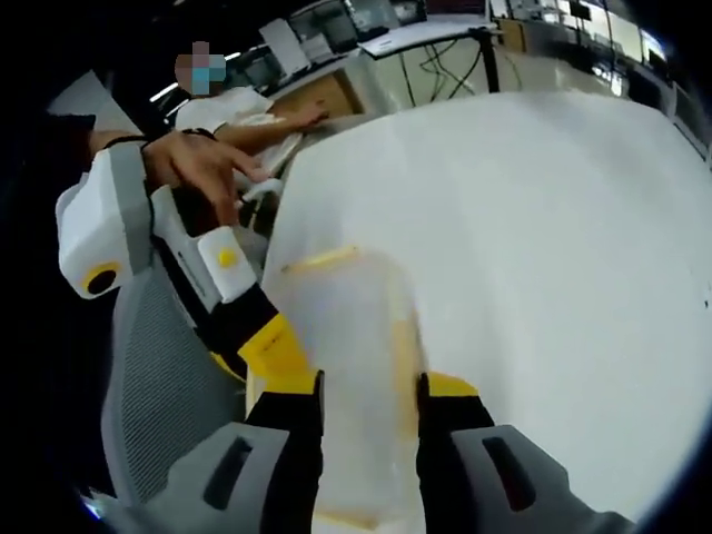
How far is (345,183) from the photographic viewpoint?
12.56 inches

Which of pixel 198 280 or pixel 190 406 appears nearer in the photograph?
pixel 198 280

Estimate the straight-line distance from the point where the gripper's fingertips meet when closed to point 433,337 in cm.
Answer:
6.5

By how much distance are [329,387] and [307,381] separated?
0.11 meters

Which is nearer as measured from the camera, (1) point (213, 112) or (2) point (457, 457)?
(2) point (457, 457)

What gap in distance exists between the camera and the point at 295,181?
0.38 metres

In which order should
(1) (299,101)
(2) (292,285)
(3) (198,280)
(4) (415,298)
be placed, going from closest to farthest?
(3) (198,280)
(4) (415,298)
(2) (292,285)
(1) (299,101)

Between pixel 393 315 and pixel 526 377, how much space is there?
0.408ft

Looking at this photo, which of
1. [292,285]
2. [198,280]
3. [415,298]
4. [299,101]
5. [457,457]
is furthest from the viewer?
[299,101]

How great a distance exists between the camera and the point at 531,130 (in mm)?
236

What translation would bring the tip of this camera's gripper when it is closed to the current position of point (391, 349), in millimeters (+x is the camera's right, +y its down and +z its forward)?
(9, 10, 58)

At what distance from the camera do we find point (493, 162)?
0.768ft

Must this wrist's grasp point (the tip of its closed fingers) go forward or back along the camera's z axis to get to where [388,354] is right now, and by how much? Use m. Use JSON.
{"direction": "forward", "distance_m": 0.057}

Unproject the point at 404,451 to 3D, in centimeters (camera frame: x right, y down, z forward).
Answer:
(3.0, 13.9, 14.0)

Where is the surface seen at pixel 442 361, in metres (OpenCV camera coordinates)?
(0.059, 0.070, 0.165)

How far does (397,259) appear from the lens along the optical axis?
224mm

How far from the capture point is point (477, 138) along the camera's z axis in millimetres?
264

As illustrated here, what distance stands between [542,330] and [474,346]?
0.191 feet

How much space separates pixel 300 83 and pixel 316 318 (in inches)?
68.28

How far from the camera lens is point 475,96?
328 mm

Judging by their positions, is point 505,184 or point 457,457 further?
point 505,184

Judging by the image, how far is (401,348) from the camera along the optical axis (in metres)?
0.18

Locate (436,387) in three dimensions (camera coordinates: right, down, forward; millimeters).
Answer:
(30, 49, 87)

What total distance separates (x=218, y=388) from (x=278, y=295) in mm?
140

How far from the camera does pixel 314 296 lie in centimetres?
24.3

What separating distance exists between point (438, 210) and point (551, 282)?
0.437ft

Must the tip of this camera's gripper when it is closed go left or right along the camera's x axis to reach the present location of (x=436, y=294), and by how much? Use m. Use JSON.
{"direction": "right", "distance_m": 0.048}
